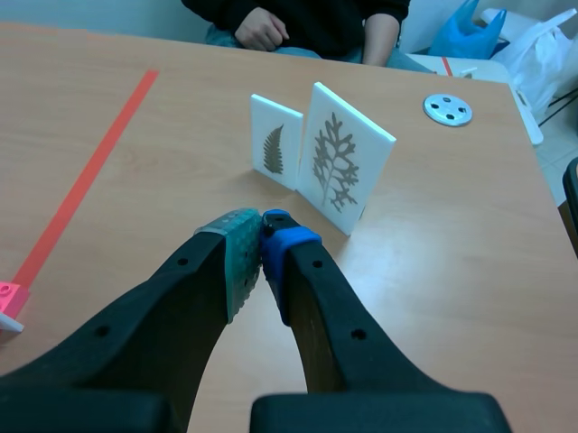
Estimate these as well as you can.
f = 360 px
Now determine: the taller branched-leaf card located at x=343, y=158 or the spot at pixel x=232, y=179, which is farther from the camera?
spot at pixel x=232, y=179

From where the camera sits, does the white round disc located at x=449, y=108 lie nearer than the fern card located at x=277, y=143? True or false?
False

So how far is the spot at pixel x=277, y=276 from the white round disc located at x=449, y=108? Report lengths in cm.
54.2

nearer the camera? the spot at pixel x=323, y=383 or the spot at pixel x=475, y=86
spot at pixel x=323, y=383

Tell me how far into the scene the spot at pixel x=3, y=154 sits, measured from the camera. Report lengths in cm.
44.4

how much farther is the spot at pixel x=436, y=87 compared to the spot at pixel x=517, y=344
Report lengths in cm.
24.1

